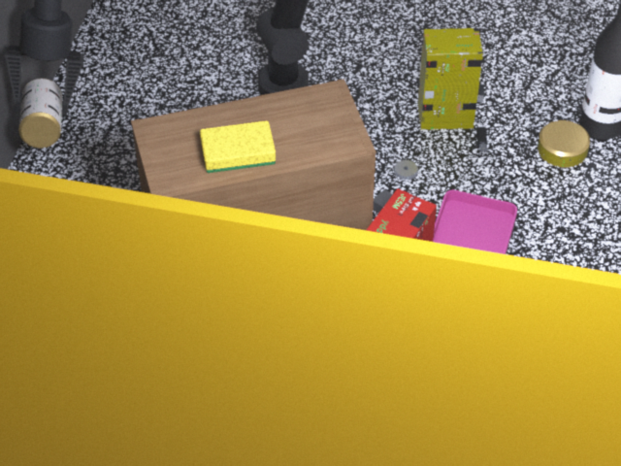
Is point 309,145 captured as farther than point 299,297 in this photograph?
Yes

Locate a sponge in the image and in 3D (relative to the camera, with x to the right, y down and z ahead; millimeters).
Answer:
(238, 147), at (-100, -119, 1862)

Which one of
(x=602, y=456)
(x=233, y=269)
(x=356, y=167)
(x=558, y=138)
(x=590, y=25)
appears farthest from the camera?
(x=590, y=25)

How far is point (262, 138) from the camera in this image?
187.3cm

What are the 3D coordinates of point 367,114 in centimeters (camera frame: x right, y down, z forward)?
(9.9, -20.8, 235.0)

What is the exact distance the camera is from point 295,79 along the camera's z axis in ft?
7.71

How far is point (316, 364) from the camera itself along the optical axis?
172.7 cm

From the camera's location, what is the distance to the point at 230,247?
5.193ft

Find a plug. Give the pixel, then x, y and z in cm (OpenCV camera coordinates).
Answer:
(481,139), at (29.2, -16.0, 229.1)

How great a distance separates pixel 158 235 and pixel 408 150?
0.79 meters

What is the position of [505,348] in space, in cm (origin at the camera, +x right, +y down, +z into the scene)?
(23.3, 13.8, 161.1)

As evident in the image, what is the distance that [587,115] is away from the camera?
2290 mm

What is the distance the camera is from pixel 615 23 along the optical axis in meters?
2.15

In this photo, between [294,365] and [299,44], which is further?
[299,44]

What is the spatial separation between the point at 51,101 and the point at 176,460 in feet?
2.04

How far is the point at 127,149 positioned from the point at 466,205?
58.4cm

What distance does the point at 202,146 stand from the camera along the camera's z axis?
1878 mm

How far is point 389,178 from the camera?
2252 millimetres

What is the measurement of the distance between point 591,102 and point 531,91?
0.15 metres
